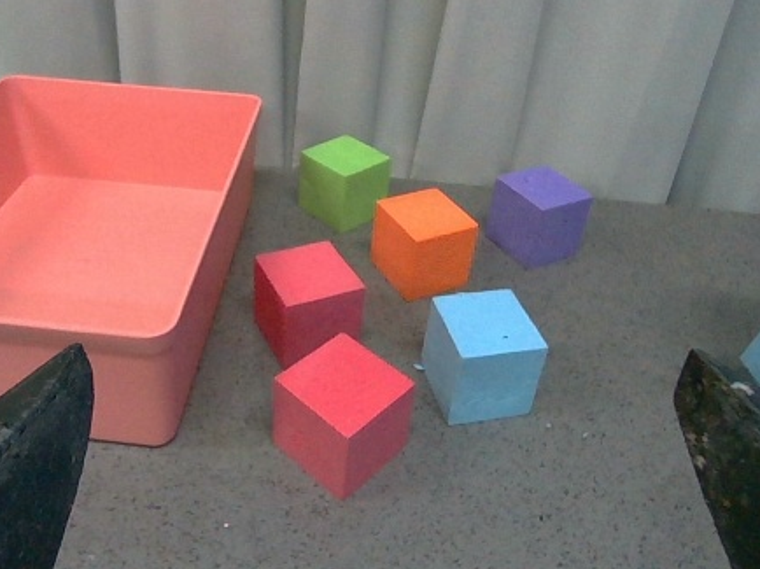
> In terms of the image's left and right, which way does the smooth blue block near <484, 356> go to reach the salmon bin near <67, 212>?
Left
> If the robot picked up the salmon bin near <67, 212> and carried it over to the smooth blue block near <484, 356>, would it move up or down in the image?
Down
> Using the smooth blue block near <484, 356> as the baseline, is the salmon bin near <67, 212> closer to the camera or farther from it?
Farther
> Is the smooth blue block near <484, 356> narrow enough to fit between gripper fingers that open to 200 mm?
Yes
